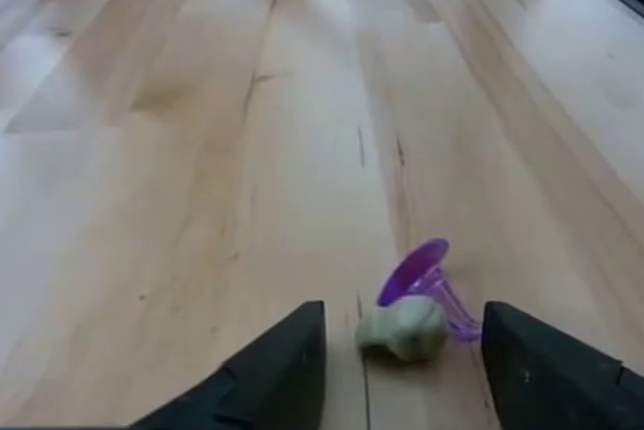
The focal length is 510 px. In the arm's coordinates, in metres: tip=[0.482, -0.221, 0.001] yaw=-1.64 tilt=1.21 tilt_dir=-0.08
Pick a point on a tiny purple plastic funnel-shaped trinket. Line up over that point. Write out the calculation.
Tiny purple plastic funnel-shaped trinket: pixel (422, 282)
Spot straight below the gripper: (407, 324)
Error right in the image ≈ 0.003 m
Error up in the image ≈ 0.007 m
Image right, in the arm's axes = (cos(yaw), sin(yaw)) = (cos(-1.64), sin(-1.64)) = (-0.069, -0.998)
Image up, in the arm's axes = (-sin(yaw), cos(yaw)) = (0.998, -0.069)
Move = error right × image right + error up × image up = 0.003 × (-0.069, -0.998) + 0.007 × (0.998, -0.069) = (0.007, -0.003) m
Target = tip + move = (0.482, -0.221) + (0.007, -0.003) = (0.489, -0.224) m
Length of the move = √(0.007² + (-0.003)²) = 0.008 m
Lined up before moving (within 0.02 m)? 0.008 < 0.02, so yes
